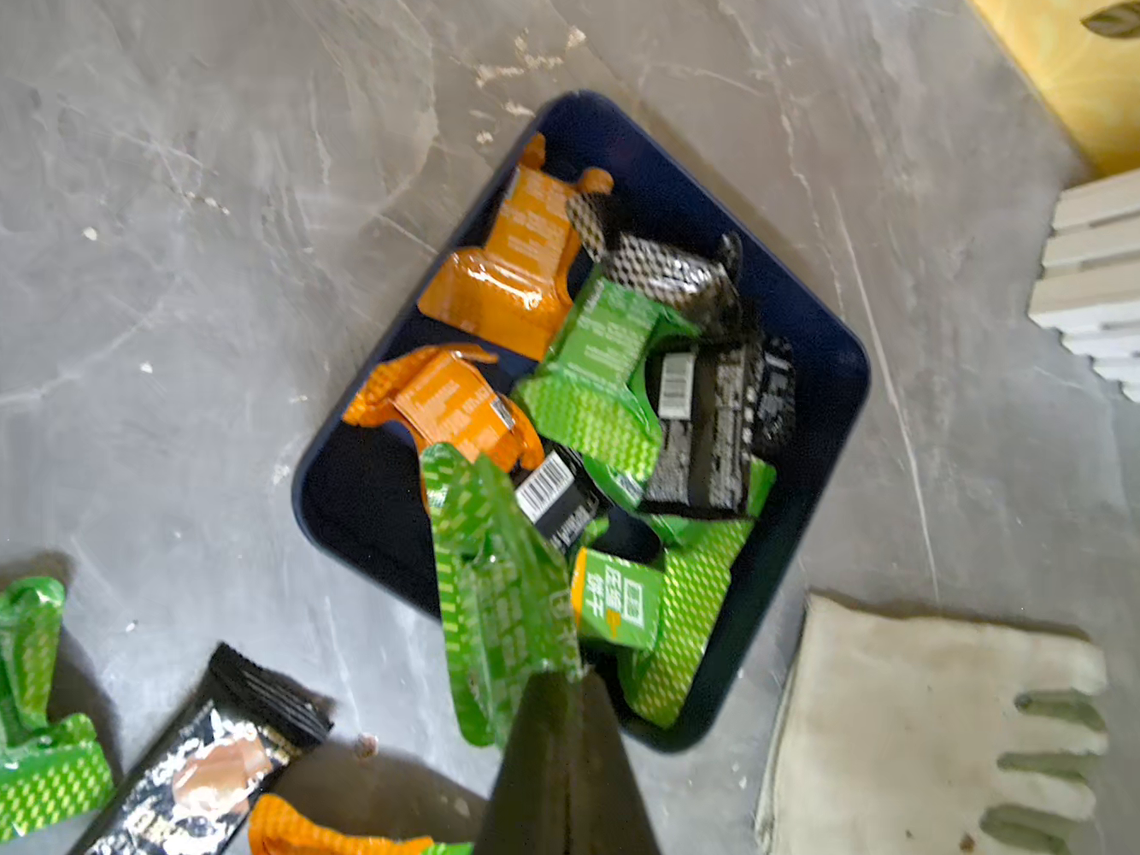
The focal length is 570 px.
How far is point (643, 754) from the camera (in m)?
0.281
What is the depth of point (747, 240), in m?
0.242
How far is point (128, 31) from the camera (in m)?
0.219
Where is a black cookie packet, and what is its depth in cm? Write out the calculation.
Location: (250, 723)
Edge pixels: (133, 771), (229, 841)
Apparent size = sqrt((229 - 133)^2 + (841 - 771)^2) = 119 px
True size: about 4.2 cm
Depth = focal length * true size / apparent size = 570 * 4.2 / 119 = 20.1 cm
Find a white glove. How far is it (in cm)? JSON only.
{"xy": [888, 787], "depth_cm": 32.1}
